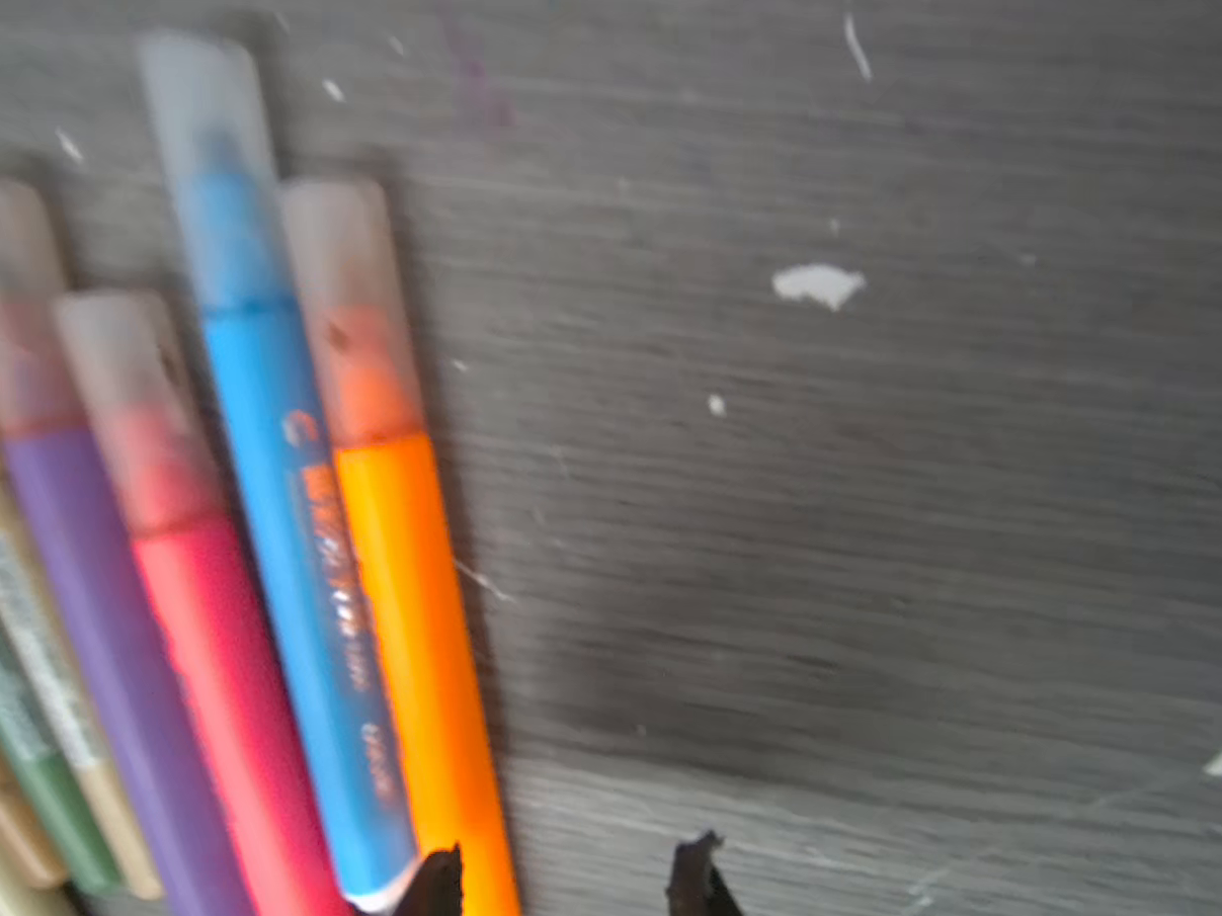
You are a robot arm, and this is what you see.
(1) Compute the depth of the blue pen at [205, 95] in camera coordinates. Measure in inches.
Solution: It's about 4.0 inches away.
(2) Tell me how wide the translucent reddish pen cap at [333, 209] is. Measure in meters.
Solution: 0.015 meters, roughly.
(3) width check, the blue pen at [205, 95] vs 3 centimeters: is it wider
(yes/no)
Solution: No.
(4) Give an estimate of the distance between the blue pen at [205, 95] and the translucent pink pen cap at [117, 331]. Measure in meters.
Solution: The distance is about 0.036 meters.
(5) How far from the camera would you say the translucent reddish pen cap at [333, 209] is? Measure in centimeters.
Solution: Its depth is about 10.5 centimeters.
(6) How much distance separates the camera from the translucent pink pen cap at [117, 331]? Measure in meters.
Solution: I'd estimate 0.106 meters.
